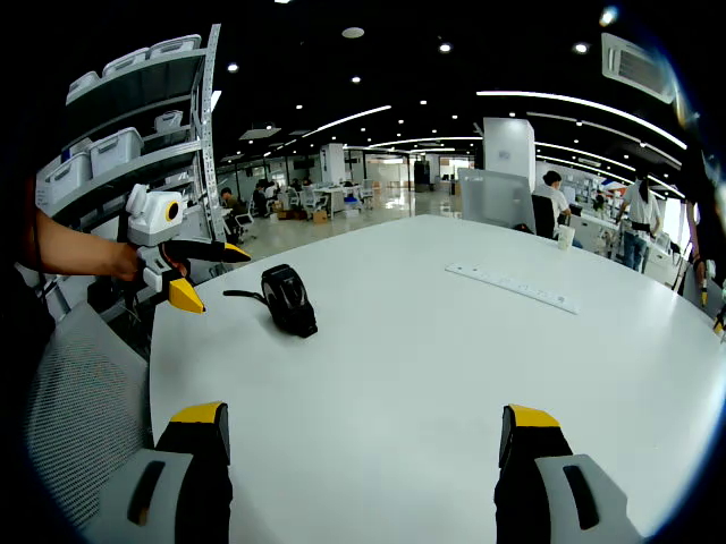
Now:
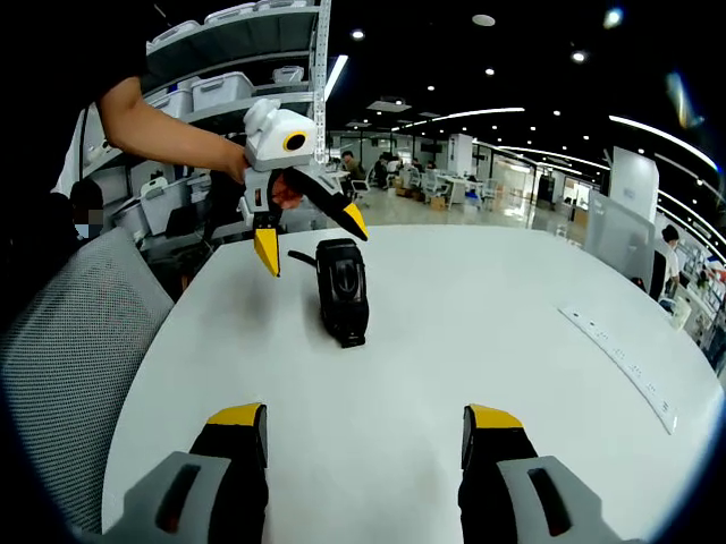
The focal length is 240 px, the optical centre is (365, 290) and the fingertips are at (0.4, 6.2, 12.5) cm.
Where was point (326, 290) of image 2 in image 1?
[280, 303]
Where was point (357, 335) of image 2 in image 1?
[312, 325]
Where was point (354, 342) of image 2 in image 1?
[312, 331]
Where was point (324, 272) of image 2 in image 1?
[277, 290]
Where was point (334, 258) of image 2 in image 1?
[281, 279]
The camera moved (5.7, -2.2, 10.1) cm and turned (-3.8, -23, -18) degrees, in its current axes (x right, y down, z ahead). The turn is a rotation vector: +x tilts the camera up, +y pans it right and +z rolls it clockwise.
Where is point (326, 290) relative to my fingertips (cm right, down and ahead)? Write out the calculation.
Same point in image 1: (280, 303)
Lens distortion: too large to triangulate
Depth ≈ 23.5 cm
Right of the camera = (x − centre x) × depth ÷ focal length = (326 − 365) × 23.5 ÷ 240 = -3.8 cm
Down from the camera = (y − centre y) × depth ÷ focal length = (290 − 290) × 23.5 ÷ 240 = 0.0 cm
From the fingertips = (right, down, depth) − fingertips = (-3.8, 0.0, 23.5) − (0.4, 6.2, 12.5) = (-4.2, -6.2, 11.0) cm
Would closing now pinch that exact spot? no
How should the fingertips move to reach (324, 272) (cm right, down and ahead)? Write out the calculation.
Same point in image 1: (277, 290)
Lens distortion: too large to triangulate
Depth ≈ 23.2 cm
Right of the camera = (x − centre x) × depth ÷ focal length = (324 − 365) × 23.2 ÷ 240 = -4.0 cm
Down from the camera = (y − centre y) × depth ÷ focal length = (272 − 290) × 23.2 ÷ 240 = -1.7 cm
From the fingertips = (right, down, depth) − fingertips = (-4.0, -1.7, 23.2) − (0.4, 6.2, 12.5) = (-4.4, -7.9, 10.7) cm
Would closing now pinch that exact spot? no
